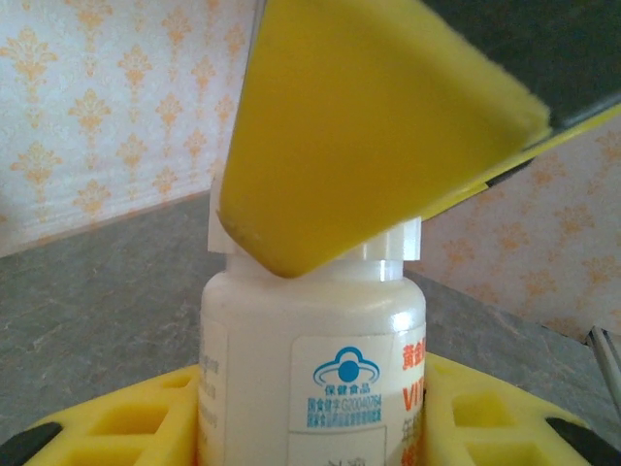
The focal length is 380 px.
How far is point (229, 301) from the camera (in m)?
0.06
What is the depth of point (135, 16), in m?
0.51
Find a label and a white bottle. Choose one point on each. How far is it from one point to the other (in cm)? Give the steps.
Label: pixel (356, 385), depth ≈ 5.7 cm
White bottle: pixel (313, 358), depth ≈ 5.6 cm
Difference across the image ≈ 0.8 cm
Depth difference = 5.7 - 5.6 = 0.1 cm
Total distance = √(difference across the image² + depth difference²) = √(0.8² + 0.1²) = 0.8 cm
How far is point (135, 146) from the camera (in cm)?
59.0
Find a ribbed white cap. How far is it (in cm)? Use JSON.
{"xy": [398, 243], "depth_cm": 6.3}
